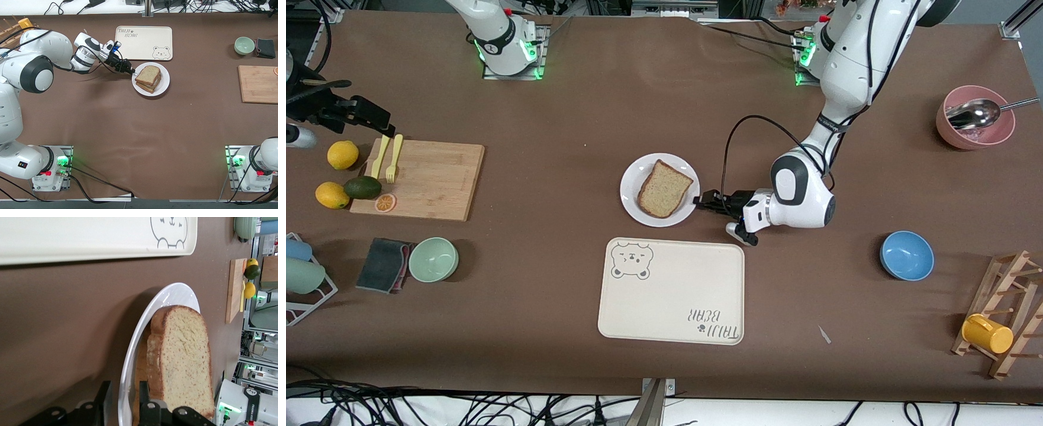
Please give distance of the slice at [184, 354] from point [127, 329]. From the slice at [184, 354] to point [127, 329] it is 2.9 inches.
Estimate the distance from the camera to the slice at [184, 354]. By my estimate, the slice at [184, 354] is 8.4 inches from the camera.
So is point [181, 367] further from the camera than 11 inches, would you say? No
